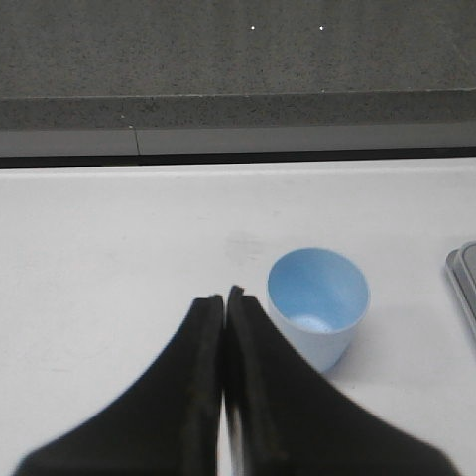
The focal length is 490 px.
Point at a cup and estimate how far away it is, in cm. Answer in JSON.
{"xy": [318, 293], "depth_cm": 40.9}
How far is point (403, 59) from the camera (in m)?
0.551
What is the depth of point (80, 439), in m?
0.062
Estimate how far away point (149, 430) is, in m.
0.065
